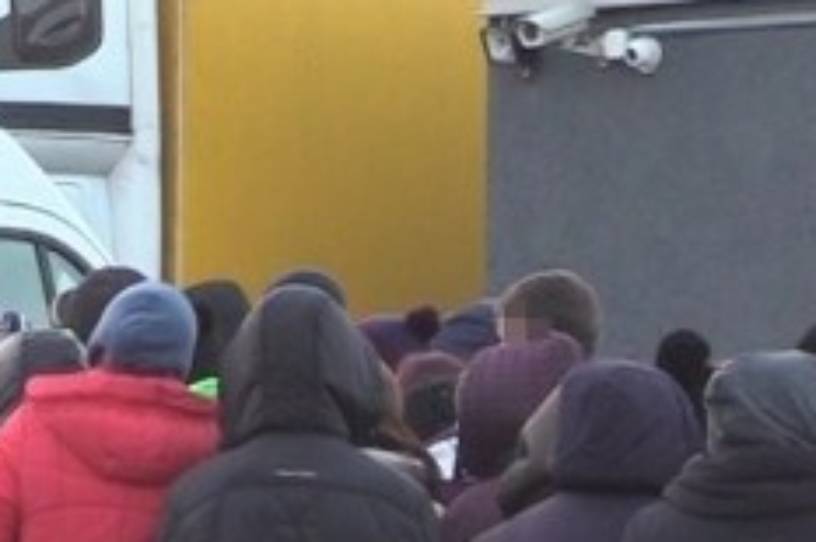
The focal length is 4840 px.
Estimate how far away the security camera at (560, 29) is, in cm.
2040.6
